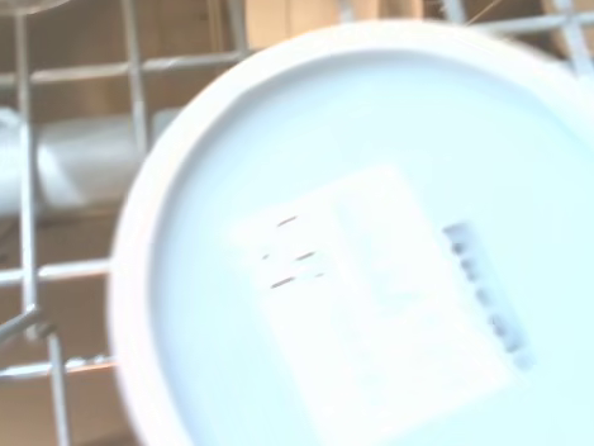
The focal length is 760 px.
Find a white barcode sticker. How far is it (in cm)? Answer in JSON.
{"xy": [388, 344], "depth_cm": 9.8}
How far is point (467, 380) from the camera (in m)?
0.098
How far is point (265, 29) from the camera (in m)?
0.457
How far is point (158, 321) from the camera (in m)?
0.093
